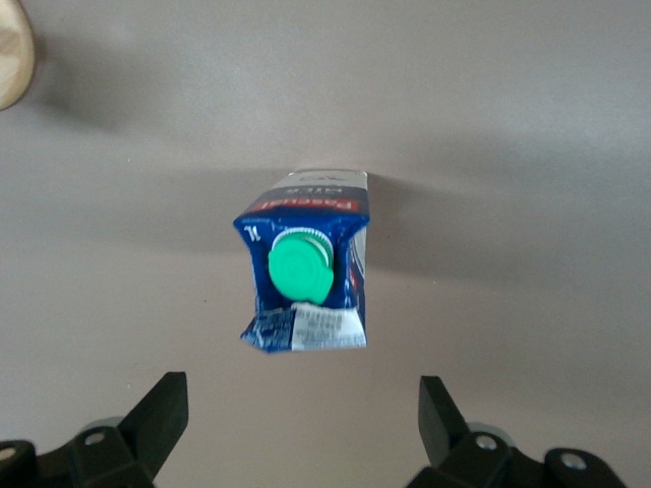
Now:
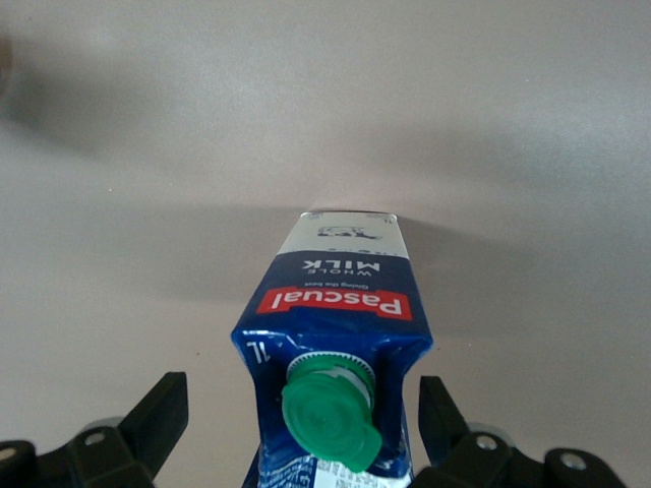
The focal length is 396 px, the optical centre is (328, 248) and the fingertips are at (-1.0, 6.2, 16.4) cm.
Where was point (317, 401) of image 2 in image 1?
[291, 257]
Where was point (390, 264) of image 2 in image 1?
[350, 190]
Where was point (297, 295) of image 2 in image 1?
[279, 201]
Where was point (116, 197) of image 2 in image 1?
[132, 166]
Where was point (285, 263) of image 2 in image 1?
[273, 192]
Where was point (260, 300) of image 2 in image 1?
[254, 207]
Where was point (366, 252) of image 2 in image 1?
[334, 185]
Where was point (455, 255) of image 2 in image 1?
[417, 204]
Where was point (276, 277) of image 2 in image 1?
[266, 197]
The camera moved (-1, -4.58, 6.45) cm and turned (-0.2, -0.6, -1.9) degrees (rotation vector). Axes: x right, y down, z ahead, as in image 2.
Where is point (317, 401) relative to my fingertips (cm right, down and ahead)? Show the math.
Same point in image 1: (291, 257)
Lens distortion: small
Corrected for the turn = (291, 257) rotated by (0.2, 0.6, 1.9) degrees = (295, 254)
Shift in y = 254 − 401 = -147 px
Pixels from centre = 254 − 248 = 6 px
Depth = (focal length × move down − pixels from centre × move ahead) / shift = (396 × (-4.58) − 6 × 6.45) / (-147) = (-1813.68 − 38.7) / (-147) = -1852.38 / (-147) = 12.6 cm
Right of the camera = (x − centre x) × depth / focal length = (317 − 328) × 12.6 / 396 = -0.3 cm
Down from the camera = (y − centre y) × depth / focal length = (401 − 248) × 12.6 / 396 = 4.9 cm
From the fingertips = (right, down, depth) − fingertips = (-0.3, 4.9, 12.6) − (-1.0, 6.2, 16.4) = (0.7, -1.3, -3.8) cm
Between the fingers? maybe
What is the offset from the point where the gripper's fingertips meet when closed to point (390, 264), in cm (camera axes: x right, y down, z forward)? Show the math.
Same point in image 1: (350, 190)
Lens distortion: small
Corrected for the turn = (350, 190) rotated by (0.2, 0.6, 1.9) degrees = (356, 189)
Shift in y = 189 − 264 = -75 px
Pixels from centre = 189 − 248 = -59 px
Depth = (focal length × move down − pixels from centre × move ahead) / shift = (396 × (-4.58) − (-59) × 6.45) / (-75) = (-1813.68 − (-380.55)) / (-75) = -1433.13 / (-75) = 19.1 cm
Right of the camera = (x − centre x) × depth / focal length = (390 − 328) × 19.1 / 396 = 3.0 cm
Down from the camera = (y − centre y) × depth / focal length = (264 − 248) × 19.1 / 396 = 0.8 cm
From the fingertips = (right, down, depth) − fingertips = (3.0, 0.8, 19.1) − (-1.0, 6.2, 16.4) = (4.0, -5.4, 2.7) cm
Between the fingers? no
